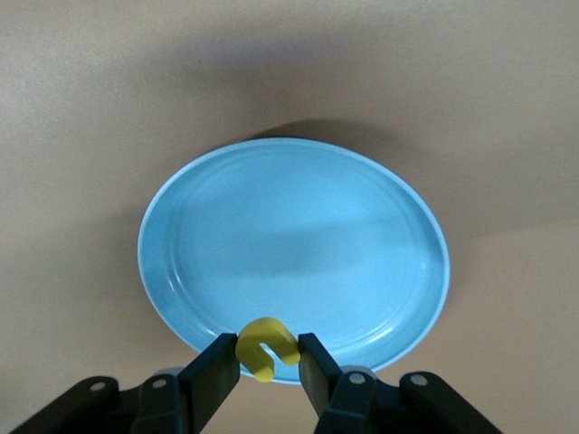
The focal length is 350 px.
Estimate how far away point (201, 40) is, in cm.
18.1
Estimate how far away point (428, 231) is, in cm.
20.3
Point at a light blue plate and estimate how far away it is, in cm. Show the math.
Position in the image: (294, 231)
Endpoints: (140, 233), (448, 266)
Size in pixels = √((448 − 140)² + (266 − 233)²) = 310 px
True size ≈ 18.7 cm
Depth = focal length × true size ÷ size in pixels = 350 × 18.7 ÷ 310 = 21.1 cm
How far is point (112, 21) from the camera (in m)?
0.180
